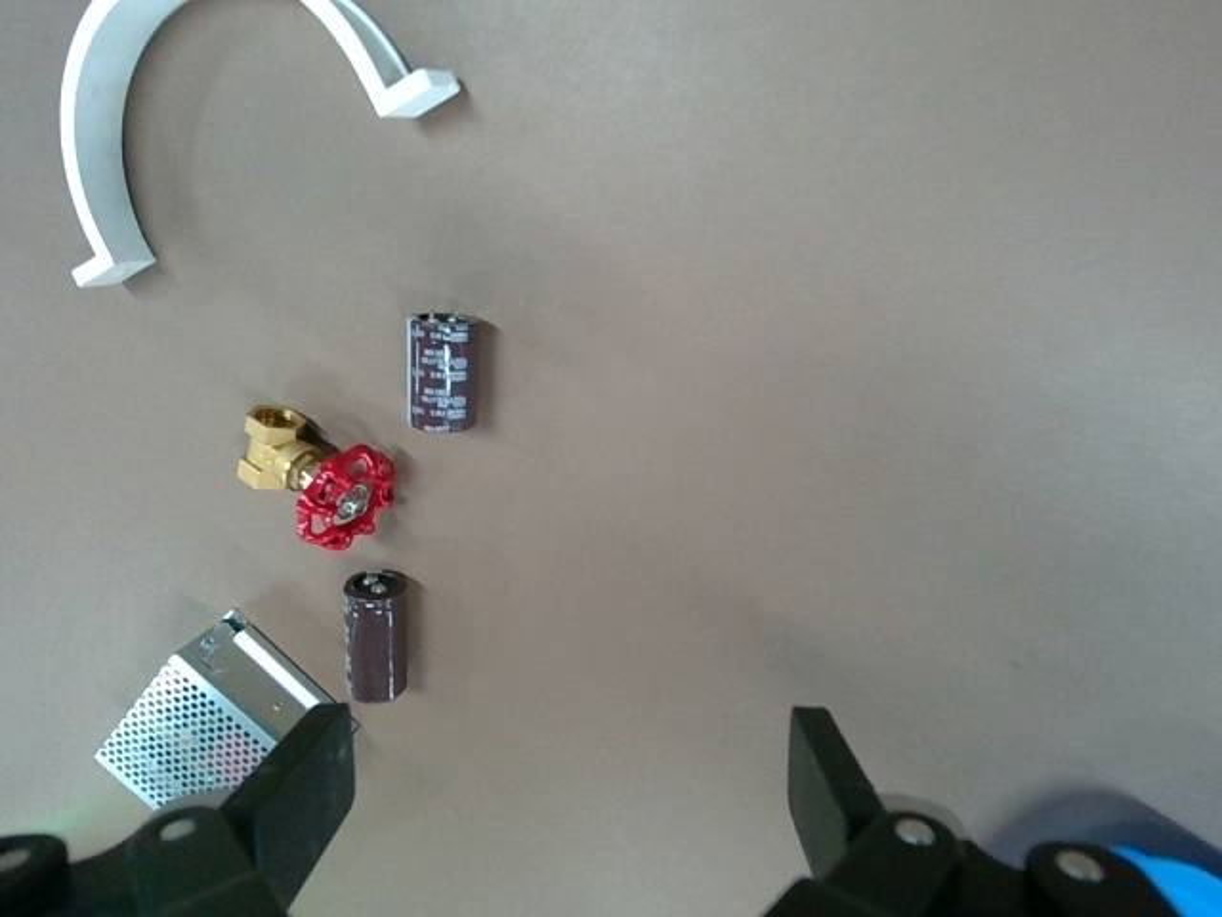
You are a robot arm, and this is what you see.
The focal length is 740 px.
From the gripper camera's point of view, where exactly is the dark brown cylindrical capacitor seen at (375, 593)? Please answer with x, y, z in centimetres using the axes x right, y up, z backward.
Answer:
(-11.7, -6.1, -35.7)
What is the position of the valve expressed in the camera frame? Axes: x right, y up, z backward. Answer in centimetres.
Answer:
(-11.7, -0.9, -31.8)
